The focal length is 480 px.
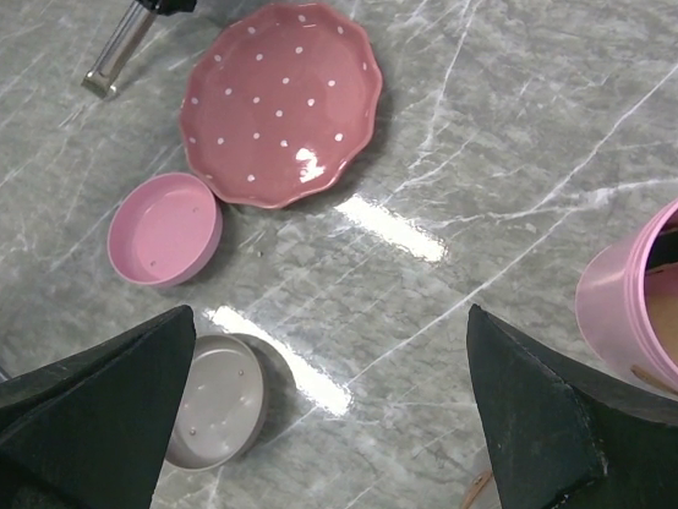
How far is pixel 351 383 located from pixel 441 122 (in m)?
0.23

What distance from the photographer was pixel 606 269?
0.926 ft

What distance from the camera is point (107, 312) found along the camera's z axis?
0.48m

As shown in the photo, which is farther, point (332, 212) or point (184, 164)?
point (184, 164)

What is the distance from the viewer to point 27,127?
55.7 centimetres

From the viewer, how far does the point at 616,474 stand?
0.07m

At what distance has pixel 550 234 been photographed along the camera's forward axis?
1.202 ft

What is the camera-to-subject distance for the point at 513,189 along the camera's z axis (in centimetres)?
38.0

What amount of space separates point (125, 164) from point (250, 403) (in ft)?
0.92

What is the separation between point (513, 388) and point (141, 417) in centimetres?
8.6

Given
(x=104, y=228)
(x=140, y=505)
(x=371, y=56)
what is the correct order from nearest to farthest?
1. (x=140, y=505)
2. (x=371, y=56)
3. (x=104, y=228)

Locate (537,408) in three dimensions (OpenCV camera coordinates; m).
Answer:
(0.039, 0.030, 0.093)

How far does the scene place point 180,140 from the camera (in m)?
0.49

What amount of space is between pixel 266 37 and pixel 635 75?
1.055 feet

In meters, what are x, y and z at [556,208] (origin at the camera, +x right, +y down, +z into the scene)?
(0.167, -0.035, 0.368)

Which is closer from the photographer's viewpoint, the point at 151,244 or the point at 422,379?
the point at 422,379

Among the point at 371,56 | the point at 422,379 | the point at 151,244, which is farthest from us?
the point at 151,244

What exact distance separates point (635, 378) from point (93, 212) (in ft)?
1.66

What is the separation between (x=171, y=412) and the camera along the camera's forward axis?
0.434 feet

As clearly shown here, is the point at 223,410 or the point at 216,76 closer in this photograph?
the point at 223,410

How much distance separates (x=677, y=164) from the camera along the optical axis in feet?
1.14

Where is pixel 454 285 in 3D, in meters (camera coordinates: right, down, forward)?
(0.092, 0.025, 0.382)

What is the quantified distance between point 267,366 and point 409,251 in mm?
158
